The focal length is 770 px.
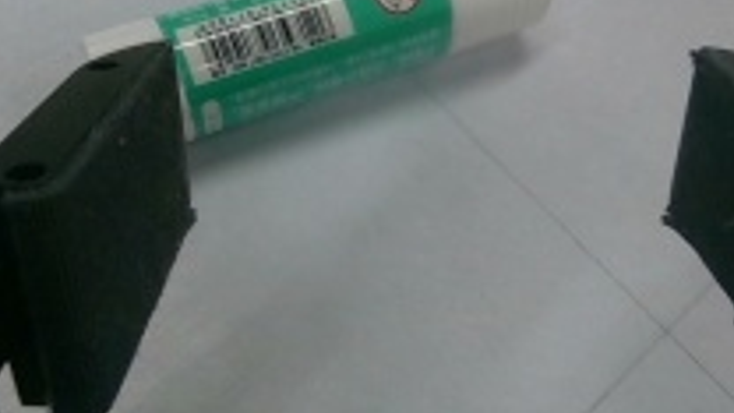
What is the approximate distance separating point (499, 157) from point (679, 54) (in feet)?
0.184

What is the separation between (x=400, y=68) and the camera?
161 millimetres

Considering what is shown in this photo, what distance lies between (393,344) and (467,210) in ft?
0.107

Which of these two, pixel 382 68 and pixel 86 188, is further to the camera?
pixel 382 68

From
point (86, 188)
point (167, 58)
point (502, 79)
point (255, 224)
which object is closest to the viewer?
point (86, 188)

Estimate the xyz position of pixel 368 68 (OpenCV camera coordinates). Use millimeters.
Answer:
(0, -28, 155)

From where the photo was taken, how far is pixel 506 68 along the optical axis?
175mm

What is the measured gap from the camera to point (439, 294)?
0.493 ft

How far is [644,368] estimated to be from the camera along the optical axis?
14.7 centimetres

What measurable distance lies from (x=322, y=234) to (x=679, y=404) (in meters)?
0.075

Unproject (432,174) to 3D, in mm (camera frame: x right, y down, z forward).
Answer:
(14, -7, 161)

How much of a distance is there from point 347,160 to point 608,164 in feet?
0.188

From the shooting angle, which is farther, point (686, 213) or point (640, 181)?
point (640, 181)

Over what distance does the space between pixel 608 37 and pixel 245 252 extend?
101 mm

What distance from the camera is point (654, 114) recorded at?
0.568 ft

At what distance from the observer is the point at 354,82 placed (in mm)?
158

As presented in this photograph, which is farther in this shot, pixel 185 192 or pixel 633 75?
pixel 633 75

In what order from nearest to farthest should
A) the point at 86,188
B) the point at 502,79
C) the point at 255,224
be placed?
the point at 86,188
the point at 255,224
the point at 502,79

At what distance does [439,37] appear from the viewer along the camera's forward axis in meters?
0.157

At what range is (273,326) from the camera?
0.144m

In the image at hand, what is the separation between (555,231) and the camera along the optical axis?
0.520ft

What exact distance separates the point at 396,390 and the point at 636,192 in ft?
0.223

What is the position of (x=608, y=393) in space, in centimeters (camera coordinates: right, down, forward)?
(4.6, 3.5, 14.5)
